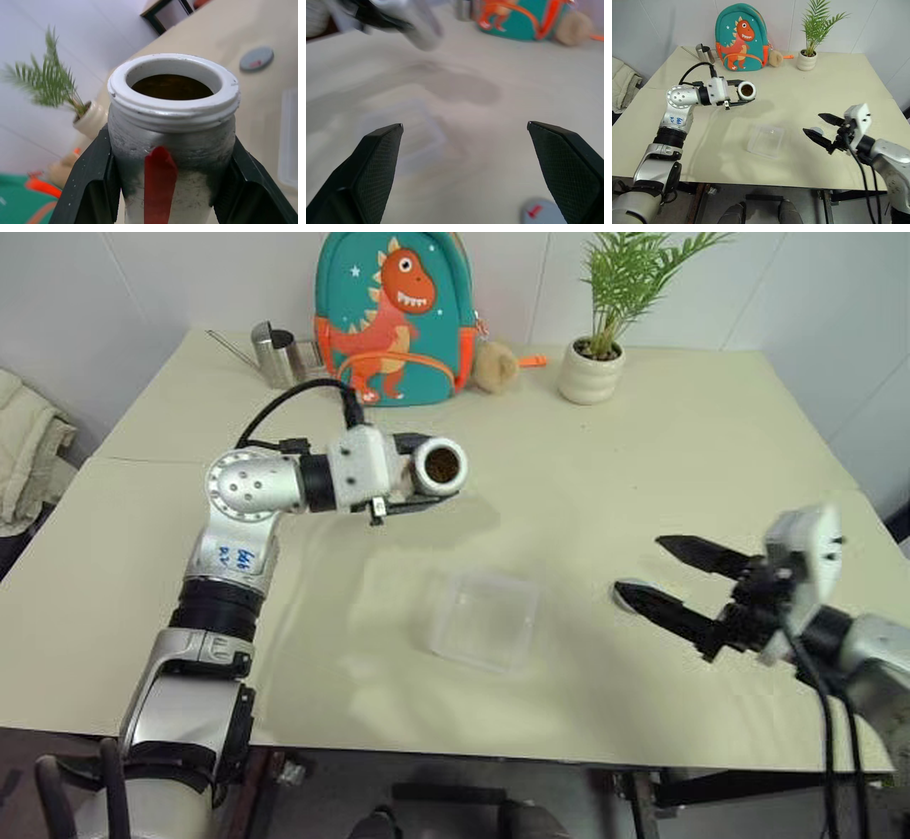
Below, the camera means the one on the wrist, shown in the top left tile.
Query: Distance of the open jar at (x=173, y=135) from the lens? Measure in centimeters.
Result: 5.3 centimeters
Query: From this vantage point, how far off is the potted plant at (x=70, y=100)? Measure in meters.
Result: 0.477 meters
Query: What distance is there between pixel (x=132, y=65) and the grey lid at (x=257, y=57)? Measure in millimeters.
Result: 342 millimeters
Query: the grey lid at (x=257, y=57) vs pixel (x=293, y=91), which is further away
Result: the grey lid at (x=257, y=57)
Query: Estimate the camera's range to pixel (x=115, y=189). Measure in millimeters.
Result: 68 millimeters
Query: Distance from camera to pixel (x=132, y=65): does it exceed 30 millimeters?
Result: yes
